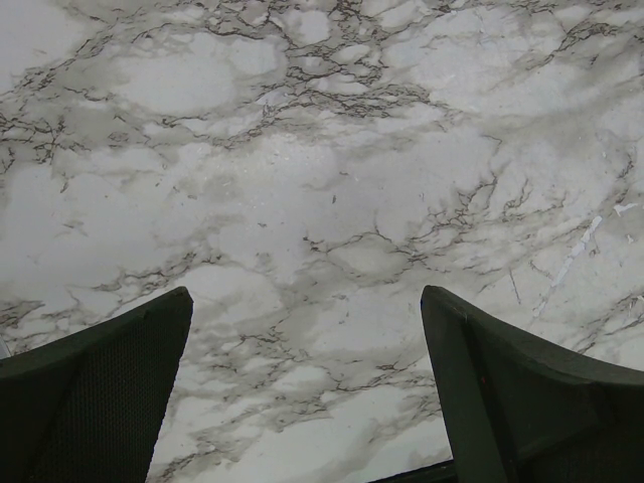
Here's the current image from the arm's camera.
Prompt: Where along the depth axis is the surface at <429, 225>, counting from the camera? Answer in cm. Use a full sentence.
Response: From the lens, the surface at <429, 225> is about 29.4 cm away.

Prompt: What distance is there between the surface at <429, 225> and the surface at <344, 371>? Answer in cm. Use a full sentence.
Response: The real-world distance between the surface at <429, 225> and the surface at <344, 371> is approximately 13.3 cm.

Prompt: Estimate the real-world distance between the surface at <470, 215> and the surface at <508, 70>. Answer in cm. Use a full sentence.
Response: In the real scene, the surface at <470, 215> and the surface at <508, 70> are separated by 10.4 cm, point to point.

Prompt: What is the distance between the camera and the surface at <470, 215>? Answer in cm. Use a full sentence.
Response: Looking through the camera, the surface at <470, 215> is about 29.4 cm away.

